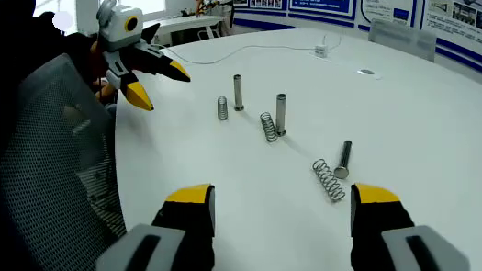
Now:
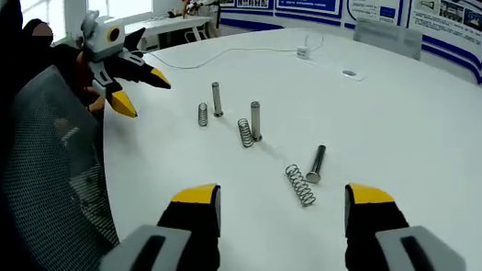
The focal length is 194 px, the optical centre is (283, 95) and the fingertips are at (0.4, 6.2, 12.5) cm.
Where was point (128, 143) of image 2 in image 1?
[142, 137]
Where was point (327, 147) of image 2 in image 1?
[352, 143]
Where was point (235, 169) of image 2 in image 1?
[257, 164]
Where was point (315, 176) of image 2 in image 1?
[344, 171]
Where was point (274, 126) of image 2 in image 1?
[297, 121]
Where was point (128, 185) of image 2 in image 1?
[140, 180]
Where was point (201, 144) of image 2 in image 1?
[220, 139]
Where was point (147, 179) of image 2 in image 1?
[161, 174]
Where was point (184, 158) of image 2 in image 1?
[203, 152]
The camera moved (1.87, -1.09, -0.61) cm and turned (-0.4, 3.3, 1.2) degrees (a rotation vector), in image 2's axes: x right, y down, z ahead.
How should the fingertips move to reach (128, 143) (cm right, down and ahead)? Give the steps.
In image 1: (142, 137)
Lens distortion: too large to triangulate
Depth by eye: about 22.4 cm
Right of the camera: about -24.1 cm
Down from the camera: about 7.5 cm
Offset = (right, down, depth) - fingertips = (-24.1, 7.5, 22.4) - (0.4, 6.2, 12.5) = (-24.5, 1.3, 9.9) cm
Between the fingers? no
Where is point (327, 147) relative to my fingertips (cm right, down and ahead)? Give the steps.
In image 1: (352, 143)
Lens distortion: too large to triangulate
Depth by eye: about 26.3 cm
Right of the camera: about 6.2 cm
Down from the camera: about 7.4 cm
Offset = (right, down, depth) - fingertips = (6.2, 7.4, 26.3) - (0.4, 6.2, 12.5) = (5.8, 1.2, 13.8) cm
Between the fingers? no
